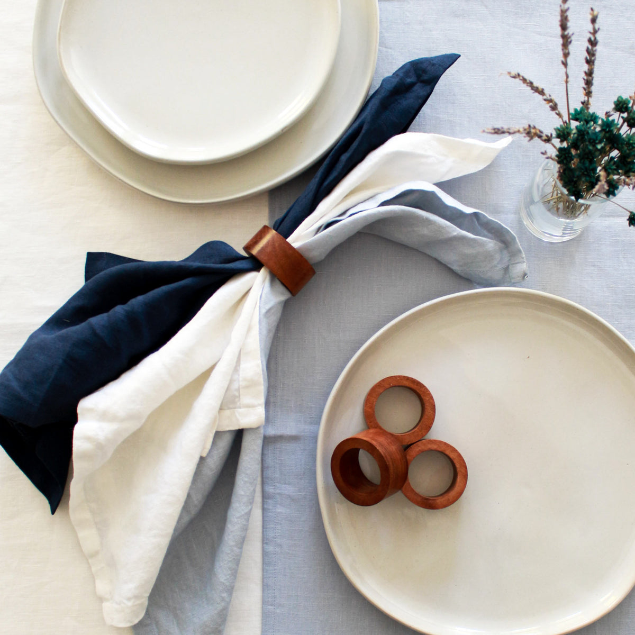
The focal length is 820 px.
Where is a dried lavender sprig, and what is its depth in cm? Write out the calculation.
Position in the image: (590, 60)
Edges: (586, 110), (593, 9)
Size in the image = √((593 − 586)² + (110 − 9)²) = 101 px
Physical size ≈ 6.3 cm
Depth = focal length × physical size / size in the image = 820 × 6.3 / 101 = 51.1 cm
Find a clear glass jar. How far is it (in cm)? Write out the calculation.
Position in the image: (556, 207)
Edges: (524, 190), (588, 224)
Size in the image = √((588 − 524)² + (224 − 190)²) = 72 px
Physical size ≈ 5.3 cm
Depth = focal length × physical size / size in the image = 820 × 5.3 / 72 = 60.4 cm
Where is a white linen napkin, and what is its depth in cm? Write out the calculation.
Position in the image: (234, 357)
Edges: (77, 533), (508, 140)
Size in the image = √((508 − 77)² + (533 − 140)²) = 583 px
Physical size ≈ 41.3 cm
Depth = focal length × physical size / size in the image = 820 × 41.3 / 583 = 58.1 cm
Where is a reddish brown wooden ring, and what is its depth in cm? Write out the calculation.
Position in the image: (355, 473)
Edges: (336, 485), (402, 448)
Size in the image = √((402 − 336)² + (485 − 448)²) = 76 px
Physical size ≈ 5.2 cm
Depth = focal length × physical size / size in the image = 820 × 5.2 / 76 = 56.1 cm
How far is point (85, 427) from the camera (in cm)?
54.5
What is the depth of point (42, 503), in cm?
60.8
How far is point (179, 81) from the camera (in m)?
0.606
